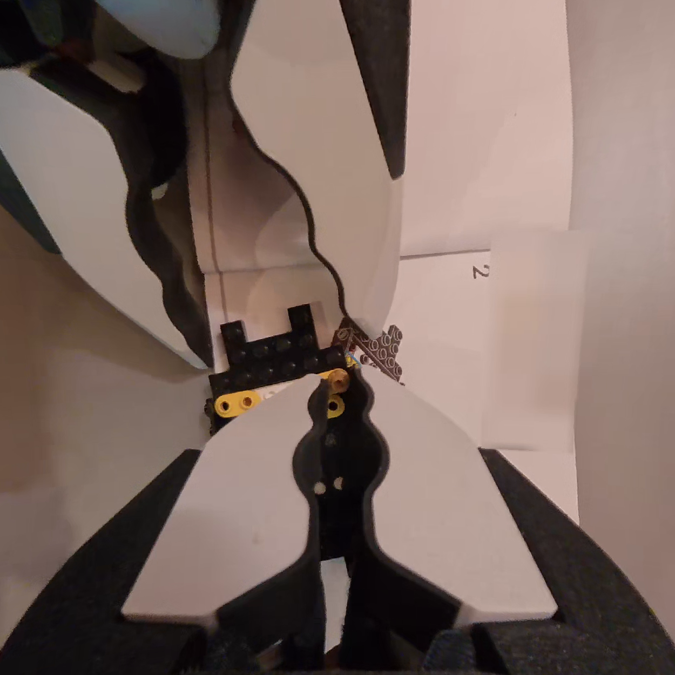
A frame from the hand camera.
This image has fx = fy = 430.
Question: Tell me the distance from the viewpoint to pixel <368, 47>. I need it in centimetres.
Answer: Somewhere near 9.4 cm.

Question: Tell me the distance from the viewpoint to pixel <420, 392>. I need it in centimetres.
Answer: Somewhere near 15.7 cm.

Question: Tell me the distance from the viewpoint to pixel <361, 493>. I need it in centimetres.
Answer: Somewhere near 14.9 cm.

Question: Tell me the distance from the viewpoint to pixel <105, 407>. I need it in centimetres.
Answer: Somewhere near 16.7 cm.

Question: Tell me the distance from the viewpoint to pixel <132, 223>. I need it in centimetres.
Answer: Somewhere near 12.1 cm.

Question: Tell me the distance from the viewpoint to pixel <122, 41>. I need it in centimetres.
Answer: Somewhere near 13.8 cm.

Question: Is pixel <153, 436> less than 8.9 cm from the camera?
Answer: nope

